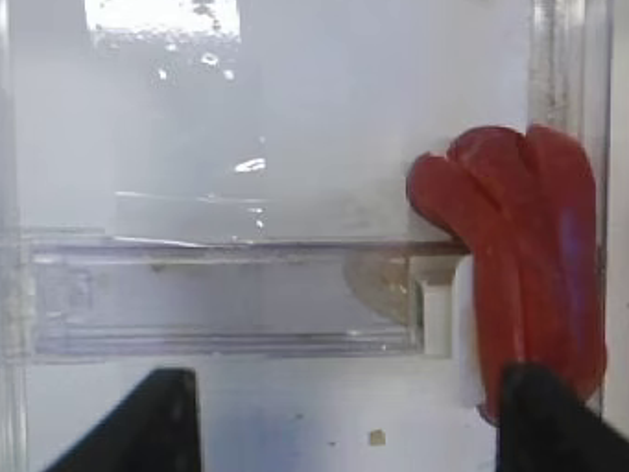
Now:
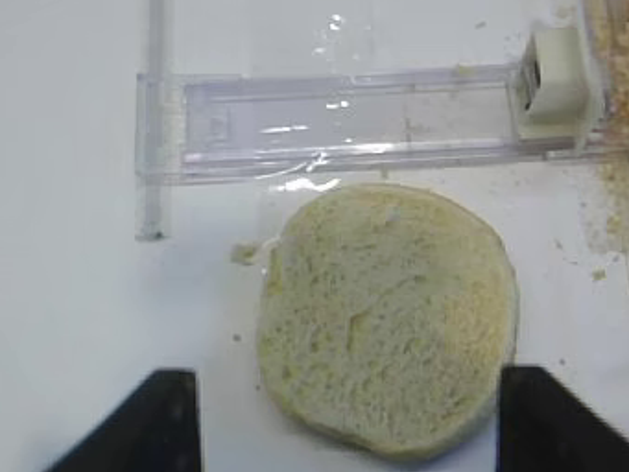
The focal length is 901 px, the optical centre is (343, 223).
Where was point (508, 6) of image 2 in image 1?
out of view
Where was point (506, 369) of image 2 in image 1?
on the gripper
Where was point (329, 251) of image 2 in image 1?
out of view
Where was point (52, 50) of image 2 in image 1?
out of view
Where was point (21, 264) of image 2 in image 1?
out of view
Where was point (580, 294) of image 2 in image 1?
out of view
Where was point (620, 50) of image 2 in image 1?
out of view
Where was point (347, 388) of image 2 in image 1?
out of view
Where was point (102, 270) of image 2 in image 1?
out of view
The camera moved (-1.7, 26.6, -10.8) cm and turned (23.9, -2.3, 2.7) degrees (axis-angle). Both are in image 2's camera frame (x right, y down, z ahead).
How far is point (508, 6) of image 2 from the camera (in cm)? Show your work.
Same point in image 1: out of view, so can't triangulate
Depth ≈ 33.3 cm
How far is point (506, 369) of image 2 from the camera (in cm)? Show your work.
Same point in image 1: it moves with the camera, so can't triangulate
Depth ≈ 11.7 cm
